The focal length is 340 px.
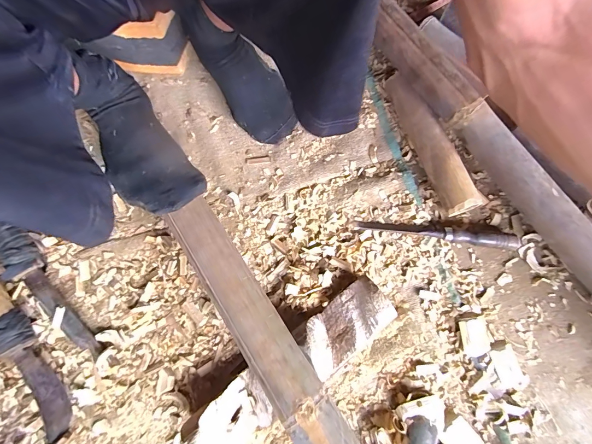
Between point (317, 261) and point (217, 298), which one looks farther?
point (317, 261)

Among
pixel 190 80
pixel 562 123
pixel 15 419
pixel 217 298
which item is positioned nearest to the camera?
pixel 562 123

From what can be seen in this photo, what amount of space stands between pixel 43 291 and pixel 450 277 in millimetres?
566

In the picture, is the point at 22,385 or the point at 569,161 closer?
the point at 569,161

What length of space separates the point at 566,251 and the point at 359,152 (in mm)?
319

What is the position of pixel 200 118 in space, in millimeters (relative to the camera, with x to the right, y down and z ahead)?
(-150, -165, 546)

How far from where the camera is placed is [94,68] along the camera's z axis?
15.56 inches

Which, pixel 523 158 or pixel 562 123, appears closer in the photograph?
pixel 562 123

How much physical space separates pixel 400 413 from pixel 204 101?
1.775 ft

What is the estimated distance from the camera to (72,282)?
492 millimetres

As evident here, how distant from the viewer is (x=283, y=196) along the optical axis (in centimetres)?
51.7

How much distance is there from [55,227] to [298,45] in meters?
0.243

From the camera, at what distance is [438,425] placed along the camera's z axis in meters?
0.423

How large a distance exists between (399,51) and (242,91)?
23.5 cm

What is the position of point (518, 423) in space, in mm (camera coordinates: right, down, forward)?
(294, 266, 424)

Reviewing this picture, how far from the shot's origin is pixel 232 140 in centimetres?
54.1

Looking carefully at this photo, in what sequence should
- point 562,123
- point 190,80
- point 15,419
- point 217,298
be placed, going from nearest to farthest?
point 562,123, point 217,298, point 15,419, point 190,80

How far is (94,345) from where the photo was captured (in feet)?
1.543

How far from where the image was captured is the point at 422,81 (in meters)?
0.478

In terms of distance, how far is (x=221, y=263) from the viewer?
416 mm

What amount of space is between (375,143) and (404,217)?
13.0cm

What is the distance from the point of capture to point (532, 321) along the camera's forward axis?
1.508 ft

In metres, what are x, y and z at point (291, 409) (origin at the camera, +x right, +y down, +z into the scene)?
(-0.004, 0.199, 0.357)
